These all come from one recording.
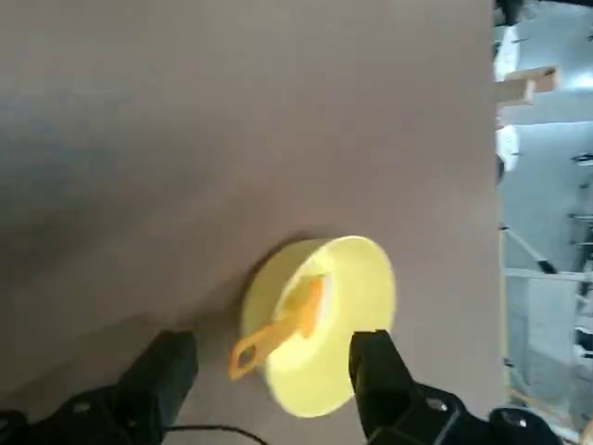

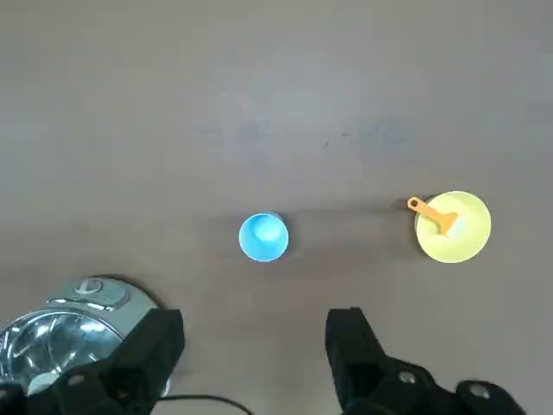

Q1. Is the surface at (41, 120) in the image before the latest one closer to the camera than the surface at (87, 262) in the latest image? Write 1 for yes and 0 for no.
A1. 1

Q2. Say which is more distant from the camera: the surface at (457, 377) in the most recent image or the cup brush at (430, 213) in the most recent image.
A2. the surface at (457, 377) in the most recent image

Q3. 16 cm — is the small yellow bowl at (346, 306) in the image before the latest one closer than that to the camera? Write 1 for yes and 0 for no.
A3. 0

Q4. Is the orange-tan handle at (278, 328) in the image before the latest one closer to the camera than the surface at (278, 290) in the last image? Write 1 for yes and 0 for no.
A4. 1

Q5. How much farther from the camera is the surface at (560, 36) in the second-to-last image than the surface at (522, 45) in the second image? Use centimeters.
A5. 206.1 cm

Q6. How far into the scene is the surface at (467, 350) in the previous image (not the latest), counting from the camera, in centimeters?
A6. 51.3 cm

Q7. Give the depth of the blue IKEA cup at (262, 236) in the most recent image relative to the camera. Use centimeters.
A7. 59.3 cm

